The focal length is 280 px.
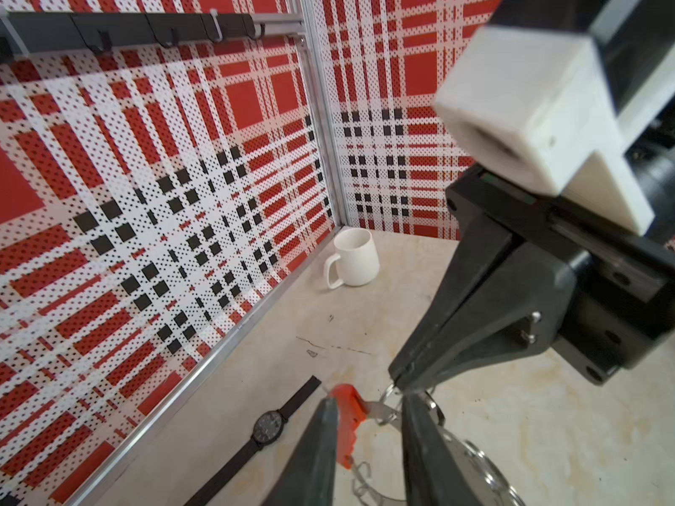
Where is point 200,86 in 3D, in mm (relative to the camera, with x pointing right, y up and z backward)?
(-217, 251, -485)

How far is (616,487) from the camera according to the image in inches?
10.52

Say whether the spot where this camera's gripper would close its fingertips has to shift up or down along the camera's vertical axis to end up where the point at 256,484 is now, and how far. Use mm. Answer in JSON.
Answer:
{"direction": "down", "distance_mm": 213}

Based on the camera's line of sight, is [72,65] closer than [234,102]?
Yes

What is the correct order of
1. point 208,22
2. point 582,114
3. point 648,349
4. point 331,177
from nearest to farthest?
point 582,114 < point 648,349 < point 208,22 < point 331,177

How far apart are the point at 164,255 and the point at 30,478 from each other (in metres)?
0.293

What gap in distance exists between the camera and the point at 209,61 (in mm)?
488

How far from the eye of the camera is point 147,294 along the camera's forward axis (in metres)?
0.483

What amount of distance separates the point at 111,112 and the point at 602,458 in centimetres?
70.6

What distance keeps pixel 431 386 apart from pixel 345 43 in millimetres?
686

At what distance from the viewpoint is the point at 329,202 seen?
834 mm

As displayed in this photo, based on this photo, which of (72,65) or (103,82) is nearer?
(72,65)

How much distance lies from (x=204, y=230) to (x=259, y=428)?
0.325 meters

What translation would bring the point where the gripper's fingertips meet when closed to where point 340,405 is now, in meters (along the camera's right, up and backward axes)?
(-0.008, -0.015, -0.039)

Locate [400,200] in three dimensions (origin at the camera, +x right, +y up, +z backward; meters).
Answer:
(0.174, 0.131, -0.750)

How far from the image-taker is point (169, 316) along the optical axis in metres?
0.521

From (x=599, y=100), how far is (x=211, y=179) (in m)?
0.562

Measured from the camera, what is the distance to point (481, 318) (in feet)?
0.352

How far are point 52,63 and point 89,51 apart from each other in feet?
0.134

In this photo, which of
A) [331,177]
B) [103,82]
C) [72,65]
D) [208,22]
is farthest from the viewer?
[331,177]

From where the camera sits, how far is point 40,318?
0.385m

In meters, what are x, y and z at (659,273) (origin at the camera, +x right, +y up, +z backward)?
(0.109, -0.007, -0.085)

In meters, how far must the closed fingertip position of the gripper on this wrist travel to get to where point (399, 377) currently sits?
0.035

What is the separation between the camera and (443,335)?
0.379ft

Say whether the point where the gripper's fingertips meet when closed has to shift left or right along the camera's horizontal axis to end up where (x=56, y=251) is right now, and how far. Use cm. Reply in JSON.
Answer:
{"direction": "left", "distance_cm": 34.6}

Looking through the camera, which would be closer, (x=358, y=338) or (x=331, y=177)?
(x=358, y=338)

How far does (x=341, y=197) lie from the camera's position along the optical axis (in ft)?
2.740
